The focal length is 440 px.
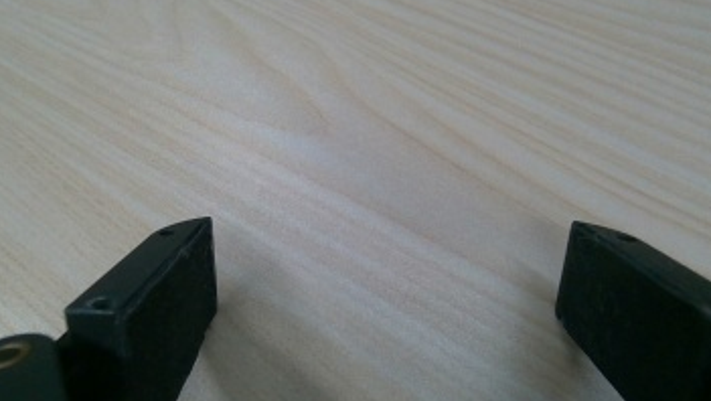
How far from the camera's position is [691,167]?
4.94 inches

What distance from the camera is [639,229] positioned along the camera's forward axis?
11.6cm

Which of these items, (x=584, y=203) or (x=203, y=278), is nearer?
(x=203, y=278)

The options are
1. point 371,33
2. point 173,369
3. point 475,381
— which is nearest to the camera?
point 173,369

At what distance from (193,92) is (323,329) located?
83mm

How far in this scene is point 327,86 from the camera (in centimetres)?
13.7

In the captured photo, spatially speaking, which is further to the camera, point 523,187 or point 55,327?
point 523,187

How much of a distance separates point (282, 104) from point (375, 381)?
83 mm

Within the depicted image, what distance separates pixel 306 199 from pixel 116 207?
5.0cm

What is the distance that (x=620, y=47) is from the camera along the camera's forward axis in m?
0.15

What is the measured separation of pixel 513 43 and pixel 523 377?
106mm

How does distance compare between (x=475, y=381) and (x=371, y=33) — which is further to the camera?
(x=371, y=33)

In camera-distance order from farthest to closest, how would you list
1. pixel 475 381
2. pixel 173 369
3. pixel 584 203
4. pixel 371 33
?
pixel 371 33 → pixel 584 203 → pixel 475 381 → pixel 173 369

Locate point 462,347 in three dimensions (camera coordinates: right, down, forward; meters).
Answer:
(0.024, 0.033, 0.099)

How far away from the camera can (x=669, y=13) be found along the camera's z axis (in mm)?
157

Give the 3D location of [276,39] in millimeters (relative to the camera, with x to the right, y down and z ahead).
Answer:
(-26, -54, 147)

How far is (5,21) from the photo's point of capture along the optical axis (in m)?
0.15

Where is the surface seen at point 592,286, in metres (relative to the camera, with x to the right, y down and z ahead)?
(0.043, 0.016, 0.080)

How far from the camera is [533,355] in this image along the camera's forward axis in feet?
0.32

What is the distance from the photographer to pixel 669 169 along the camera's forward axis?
12.5 cm

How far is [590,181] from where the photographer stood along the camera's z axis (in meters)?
0.12

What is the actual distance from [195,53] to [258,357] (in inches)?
3.92
